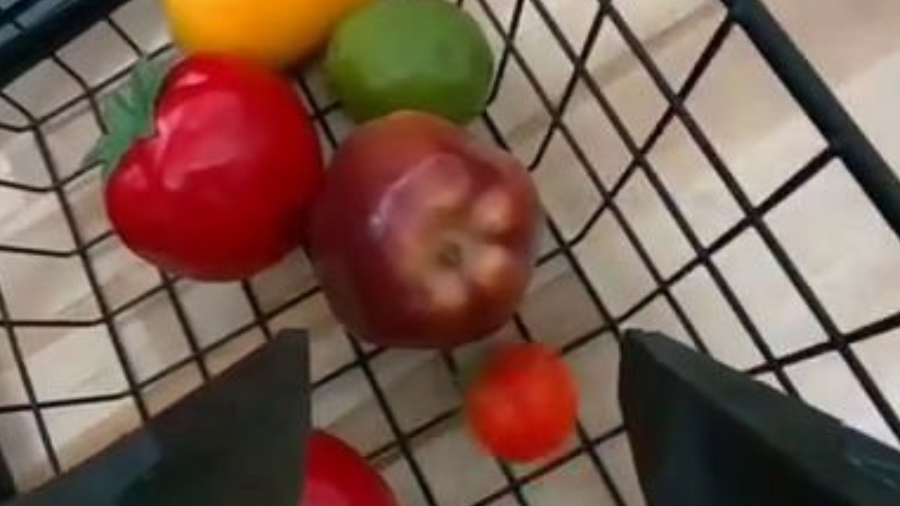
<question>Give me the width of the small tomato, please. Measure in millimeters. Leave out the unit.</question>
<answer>32</answer>
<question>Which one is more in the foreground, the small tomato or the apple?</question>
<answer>apple</answer>
